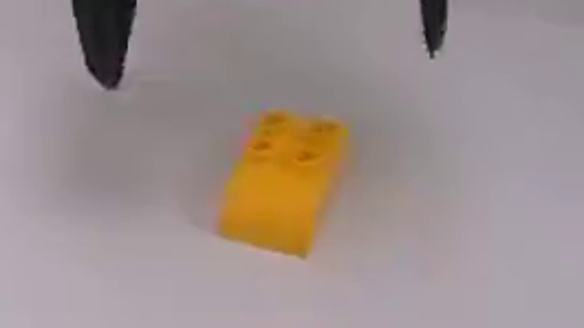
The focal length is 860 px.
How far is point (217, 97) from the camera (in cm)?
36.5
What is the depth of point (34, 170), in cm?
32.7
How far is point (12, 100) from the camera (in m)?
0.366
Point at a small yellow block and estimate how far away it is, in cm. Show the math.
Location: (278, 181)
Endpoints: (235, 162), (329, 196)
Apparent size = sqrt((329 - 235)**2 + (196 - 162)**2) = 100 px
True size ~ 3.4 cm
Depth = focal length * true size / apparent size = 860 * 3.4 / 100 = 29.2 cm
